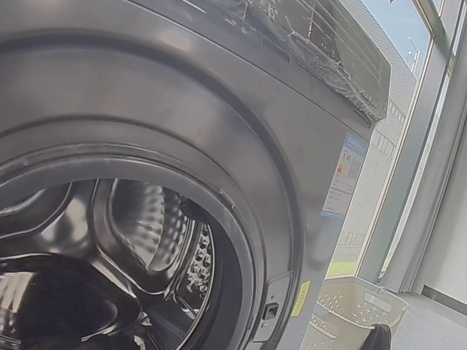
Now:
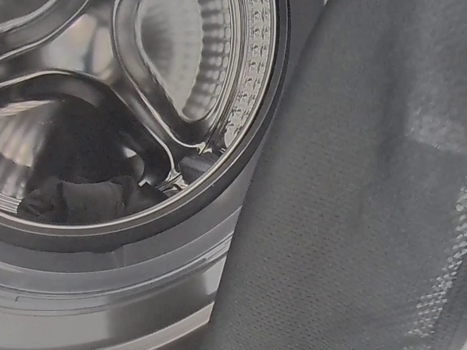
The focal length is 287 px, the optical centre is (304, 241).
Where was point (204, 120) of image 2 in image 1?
[167, 270]
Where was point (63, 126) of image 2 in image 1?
[50, 287]
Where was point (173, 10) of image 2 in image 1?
[137, 188]
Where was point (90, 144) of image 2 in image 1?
[73, 299]
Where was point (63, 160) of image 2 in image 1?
[50, 313]
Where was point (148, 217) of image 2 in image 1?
out of view
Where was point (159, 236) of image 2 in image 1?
out of view
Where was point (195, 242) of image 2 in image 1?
out of view
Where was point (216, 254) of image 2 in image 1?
out of view
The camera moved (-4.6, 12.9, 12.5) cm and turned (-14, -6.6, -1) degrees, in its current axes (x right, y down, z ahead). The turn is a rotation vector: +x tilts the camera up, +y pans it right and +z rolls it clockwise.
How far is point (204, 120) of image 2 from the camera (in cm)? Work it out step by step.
In image 1: (167, 270)
Lens distortion: too large to triangulate
Depth ≈ 46.8 cm
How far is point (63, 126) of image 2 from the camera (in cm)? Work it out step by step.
In image 1: (50, 287)
Lens distortion: too large to triangulate
Depth ≈ 30.6 cm
